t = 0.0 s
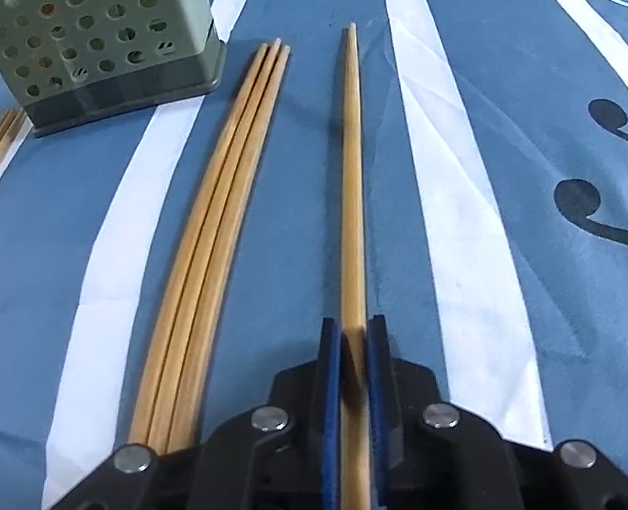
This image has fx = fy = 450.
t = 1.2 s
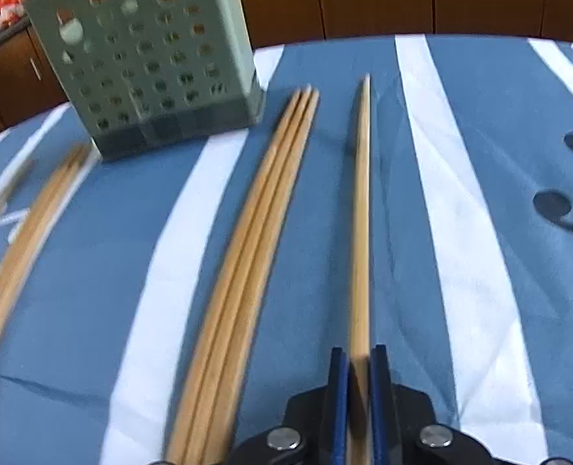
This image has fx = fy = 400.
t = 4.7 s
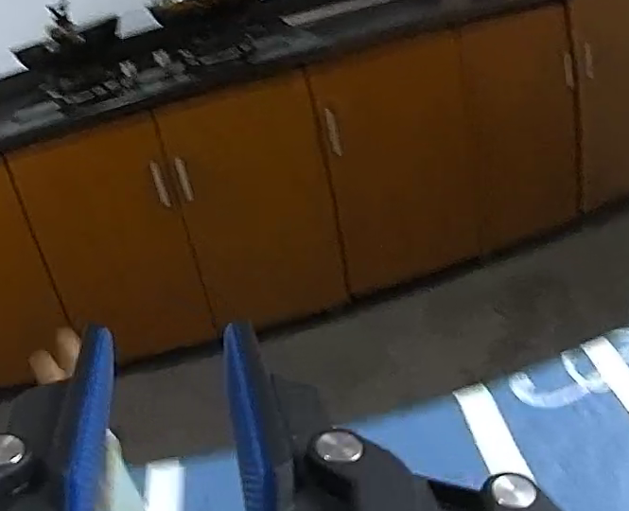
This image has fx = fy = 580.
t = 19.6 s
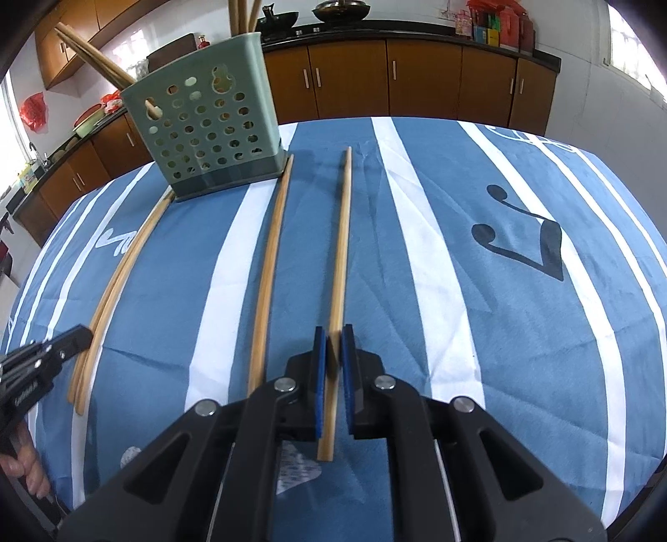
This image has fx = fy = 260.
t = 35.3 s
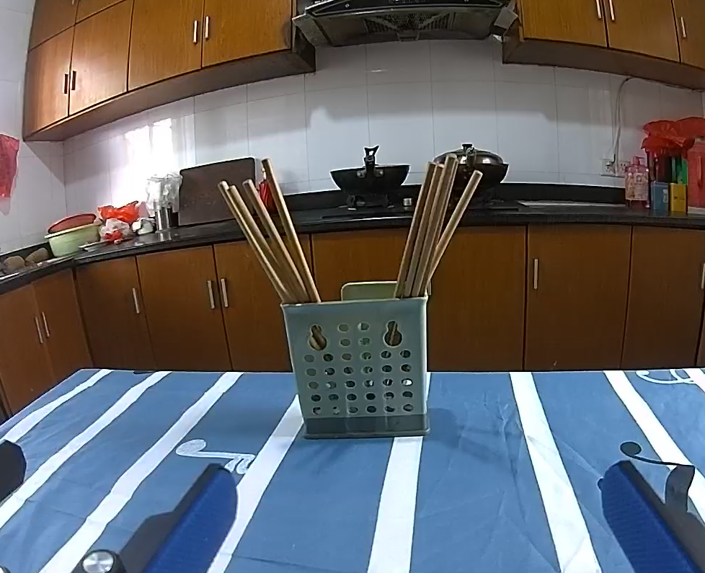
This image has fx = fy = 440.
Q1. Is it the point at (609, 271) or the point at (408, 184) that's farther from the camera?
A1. point at (408, 184)

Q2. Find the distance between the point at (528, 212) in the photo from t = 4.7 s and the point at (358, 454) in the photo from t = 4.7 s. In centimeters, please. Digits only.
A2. 173.3

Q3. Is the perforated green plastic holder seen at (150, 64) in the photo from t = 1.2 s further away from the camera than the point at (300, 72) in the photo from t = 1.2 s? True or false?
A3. false

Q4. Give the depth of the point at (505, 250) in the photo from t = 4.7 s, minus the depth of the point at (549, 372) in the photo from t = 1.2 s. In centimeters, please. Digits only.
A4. 169.0

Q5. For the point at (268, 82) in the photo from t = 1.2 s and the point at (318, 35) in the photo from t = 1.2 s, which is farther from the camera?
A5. point at (318, 35) in the photo from t = 1.2 s

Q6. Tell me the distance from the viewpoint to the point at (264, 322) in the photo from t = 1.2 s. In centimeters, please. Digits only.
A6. 15.5

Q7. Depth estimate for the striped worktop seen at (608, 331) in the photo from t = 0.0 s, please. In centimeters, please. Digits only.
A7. 11.9

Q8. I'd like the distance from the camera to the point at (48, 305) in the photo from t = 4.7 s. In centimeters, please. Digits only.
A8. 142.7

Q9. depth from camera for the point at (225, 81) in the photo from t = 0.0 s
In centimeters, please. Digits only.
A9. 22.8

